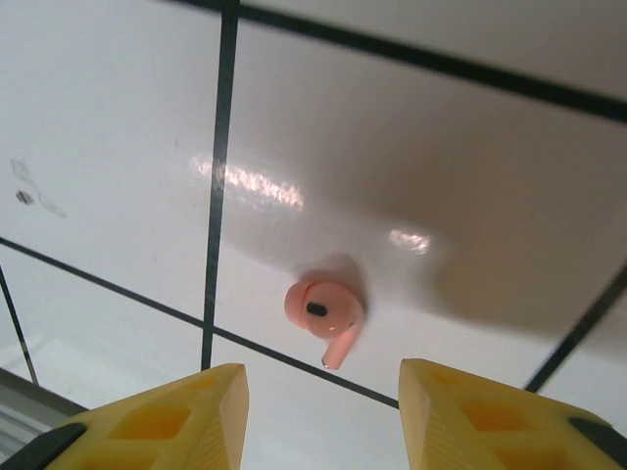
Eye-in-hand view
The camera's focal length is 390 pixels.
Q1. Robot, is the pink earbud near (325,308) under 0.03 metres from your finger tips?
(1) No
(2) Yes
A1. 2

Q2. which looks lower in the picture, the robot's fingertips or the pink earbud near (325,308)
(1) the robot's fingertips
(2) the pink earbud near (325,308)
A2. 1

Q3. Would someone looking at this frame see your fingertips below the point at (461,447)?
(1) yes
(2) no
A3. 2

